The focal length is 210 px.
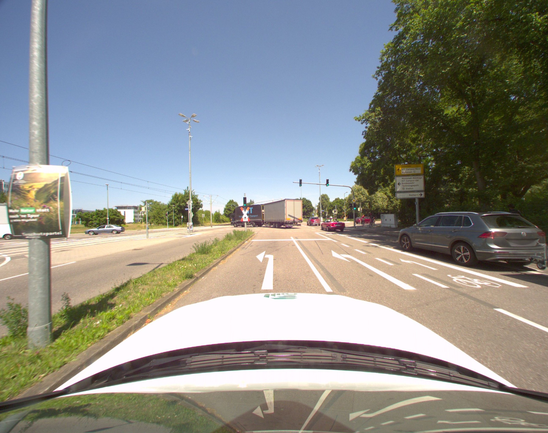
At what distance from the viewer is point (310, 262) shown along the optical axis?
6828mm

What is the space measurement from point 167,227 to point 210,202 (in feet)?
33.7

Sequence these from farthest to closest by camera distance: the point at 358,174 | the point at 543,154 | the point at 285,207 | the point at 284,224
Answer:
the point at 284,224 > the point at 285,207 > the point at 358,174 > the point at 543,154

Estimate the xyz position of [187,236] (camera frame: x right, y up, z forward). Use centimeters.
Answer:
(-872, -200, 1976)

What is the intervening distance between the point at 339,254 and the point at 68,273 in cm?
896

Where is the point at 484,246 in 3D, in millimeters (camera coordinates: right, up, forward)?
(5634, -847, 5577)

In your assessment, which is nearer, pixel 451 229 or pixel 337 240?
pixel 451 229

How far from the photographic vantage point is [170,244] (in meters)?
12.8

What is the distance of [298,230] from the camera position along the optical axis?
71.1 feet

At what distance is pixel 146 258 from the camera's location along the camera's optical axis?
8270mm

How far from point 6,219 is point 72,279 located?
192 ft

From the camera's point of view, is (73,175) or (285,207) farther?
(285,207)

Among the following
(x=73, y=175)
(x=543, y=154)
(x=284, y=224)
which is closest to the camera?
(x=73, y=175)

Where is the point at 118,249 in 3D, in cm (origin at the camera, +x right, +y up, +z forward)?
(-887, -189, 1139)

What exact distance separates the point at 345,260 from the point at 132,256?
28.3ft

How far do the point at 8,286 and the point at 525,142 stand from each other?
19.1m

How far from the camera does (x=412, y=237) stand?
8.50 meters

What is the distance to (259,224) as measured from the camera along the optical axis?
36.2m

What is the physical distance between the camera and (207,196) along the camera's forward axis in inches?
1844

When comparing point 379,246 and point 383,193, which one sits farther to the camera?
point 383,193

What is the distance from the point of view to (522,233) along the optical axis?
5178mm

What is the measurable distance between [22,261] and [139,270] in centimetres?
710

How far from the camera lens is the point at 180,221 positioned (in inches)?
2060
